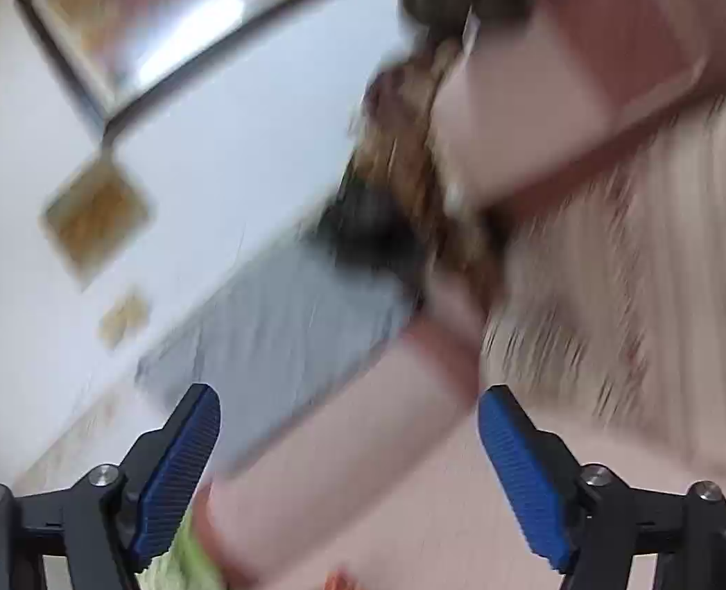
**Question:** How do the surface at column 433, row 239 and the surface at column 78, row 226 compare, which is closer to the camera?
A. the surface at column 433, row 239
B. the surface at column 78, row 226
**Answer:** A. the surface at column 433, row 239

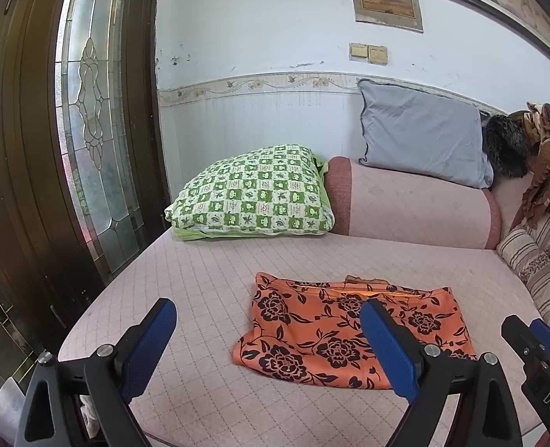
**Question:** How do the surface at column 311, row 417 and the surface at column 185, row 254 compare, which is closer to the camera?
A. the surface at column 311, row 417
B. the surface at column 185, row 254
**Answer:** A. the surface at column 311, row 417

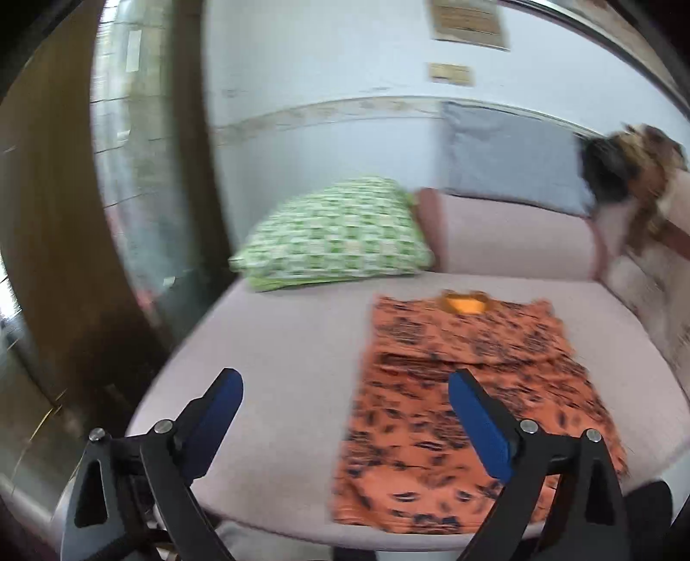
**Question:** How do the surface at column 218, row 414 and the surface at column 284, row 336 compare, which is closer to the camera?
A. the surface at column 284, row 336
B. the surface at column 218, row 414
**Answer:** B. the surface at column 218, row 414

